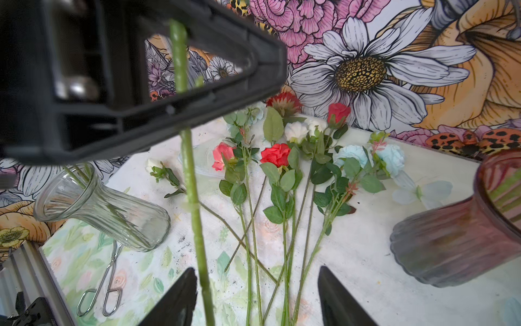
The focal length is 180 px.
**Would the gripper still be short of the maroon vase located at (451,239) after advancing 7.9 inches in the direction it points?
A: No B: Yes**
A

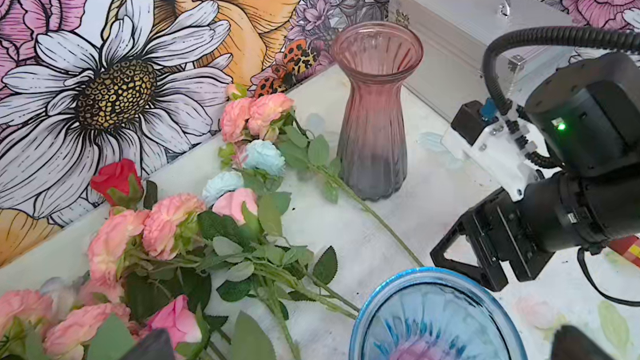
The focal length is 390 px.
**Would the gripper still be short of the pink flowers located at (172,218) after advancing 20 inches in the direction it points?
A: No B: Yes**
A

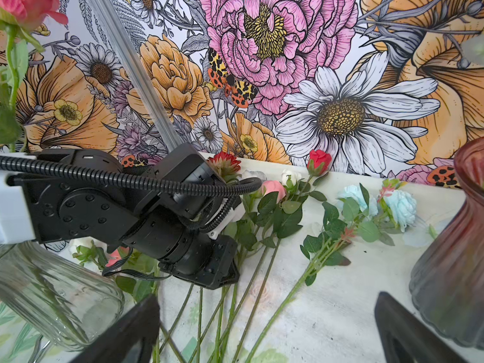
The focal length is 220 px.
**Would the gripper still be short of the pink bud located at (273,188) after advancing 8 inches in the direction it points?
A: Yes B: No**
A

